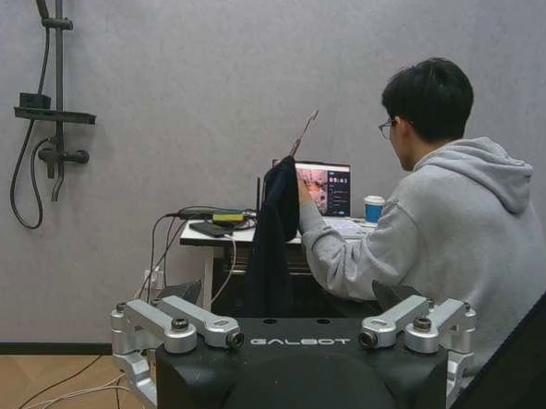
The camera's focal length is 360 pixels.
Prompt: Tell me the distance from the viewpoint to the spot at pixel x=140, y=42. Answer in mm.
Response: 1558 mm

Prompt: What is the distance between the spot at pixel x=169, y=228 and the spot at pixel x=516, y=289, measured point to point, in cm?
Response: 134.9 cm

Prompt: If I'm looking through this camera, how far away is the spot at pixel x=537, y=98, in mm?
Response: 1360 mm

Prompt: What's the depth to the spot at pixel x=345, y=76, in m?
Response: 1.687 m

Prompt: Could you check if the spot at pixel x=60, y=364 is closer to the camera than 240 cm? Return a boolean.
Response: true

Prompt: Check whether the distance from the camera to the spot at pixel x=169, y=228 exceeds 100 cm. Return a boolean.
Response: true

